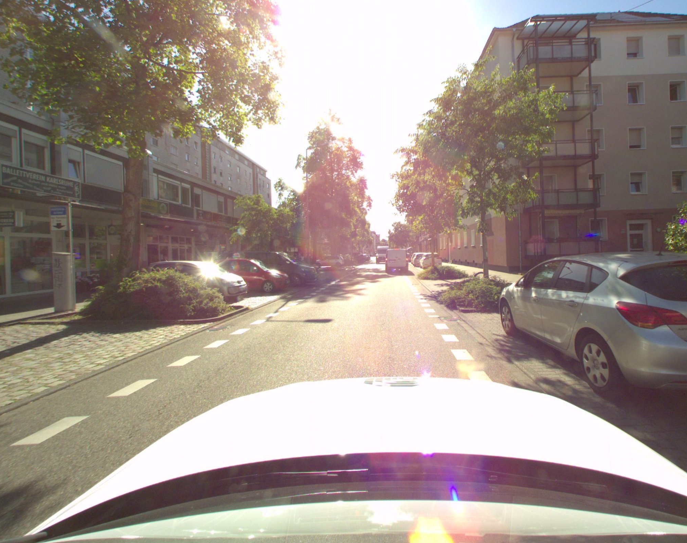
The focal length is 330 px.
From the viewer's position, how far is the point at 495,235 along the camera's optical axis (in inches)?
844

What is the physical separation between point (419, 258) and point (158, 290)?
2844 cm

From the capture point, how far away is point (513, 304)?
5450 millimetres

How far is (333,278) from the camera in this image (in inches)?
893

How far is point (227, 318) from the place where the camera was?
368 inches

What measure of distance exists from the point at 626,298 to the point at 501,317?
333 centimetres

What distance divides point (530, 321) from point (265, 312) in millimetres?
7201

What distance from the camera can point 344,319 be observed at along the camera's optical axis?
7886 millimetres

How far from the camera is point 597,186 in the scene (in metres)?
19.0

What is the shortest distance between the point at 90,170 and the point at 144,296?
11.4m

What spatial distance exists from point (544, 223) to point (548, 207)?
2379 mm

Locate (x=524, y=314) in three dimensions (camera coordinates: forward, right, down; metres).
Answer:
(5.00, 2.92, 0.69)

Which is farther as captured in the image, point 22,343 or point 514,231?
point 514,231

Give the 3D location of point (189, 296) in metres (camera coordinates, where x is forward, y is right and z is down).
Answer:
(9.95, -4.20, 0.67)

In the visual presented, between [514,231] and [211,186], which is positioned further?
[211,186]

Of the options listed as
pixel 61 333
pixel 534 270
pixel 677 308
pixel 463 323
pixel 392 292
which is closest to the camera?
pixel 677 308

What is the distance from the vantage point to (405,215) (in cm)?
1832

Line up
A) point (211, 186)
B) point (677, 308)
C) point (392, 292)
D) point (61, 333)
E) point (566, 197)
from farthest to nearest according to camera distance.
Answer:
point (211, 186), point (566, 197), point (392, 292), point (61, 333), point (677, 308)

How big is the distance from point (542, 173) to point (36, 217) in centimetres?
2350

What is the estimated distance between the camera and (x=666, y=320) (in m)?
2.65

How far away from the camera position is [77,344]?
23.3 feet

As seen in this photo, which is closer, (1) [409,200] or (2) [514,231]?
(1) [409,200]

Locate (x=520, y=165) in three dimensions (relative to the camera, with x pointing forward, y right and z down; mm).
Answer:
(8196, 4776, -2792)
